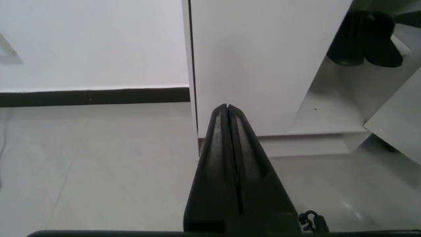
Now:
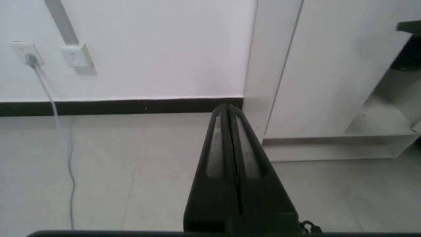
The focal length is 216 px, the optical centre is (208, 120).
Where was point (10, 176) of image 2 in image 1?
out of view
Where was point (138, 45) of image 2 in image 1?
[60, 32]
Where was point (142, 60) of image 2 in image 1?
[70, 48]
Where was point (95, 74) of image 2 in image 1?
[19, 63]
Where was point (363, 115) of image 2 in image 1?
[315, 110]
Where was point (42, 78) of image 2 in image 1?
out of view
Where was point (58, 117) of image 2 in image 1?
out of view
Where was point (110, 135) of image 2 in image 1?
[48, 130]
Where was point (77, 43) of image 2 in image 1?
out of view
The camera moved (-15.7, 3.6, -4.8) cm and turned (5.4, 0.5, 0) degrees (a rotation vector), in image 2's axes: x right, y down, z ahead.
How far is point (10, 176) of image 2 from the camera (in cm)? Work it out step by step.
Match in image 1: out of view, so can't triangulate
Depth by eye ≈ 53.7 cm
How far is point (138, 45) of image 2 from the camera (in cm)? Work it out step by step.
Match in image 1: (60, 32)
Lens distortion: small
Corrected for the turn = (60, 32) rotated by (-5.4, -0.5, 0) degrees = (62, 54)
Parallax in x = 62 - 138 = -76 px
Pixels from centre = 62 - 208 = -146 px
Depth = (focal length × move right - pixels from centre × move ahead) / parallax = (216 × (-15.7) - (-146) × (-4.8)) / (-76) = (-3391.2 - 700.8) / (-76) = -4092 / (-76) = 53.8 cm
